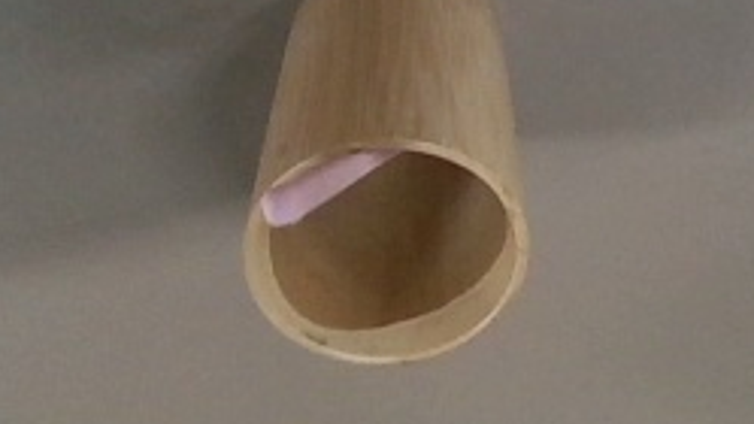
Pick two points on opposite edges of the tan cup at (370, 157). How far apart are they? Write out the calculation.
True size ~ 7.3 cm
Endpoints: (264, 157), (516, 157)
Size in pixels = 516 - 264 = 252 px
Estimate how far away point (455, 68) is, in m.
0.360
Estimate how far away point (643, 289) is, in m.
0.500
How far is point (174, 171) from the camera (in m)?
0.464
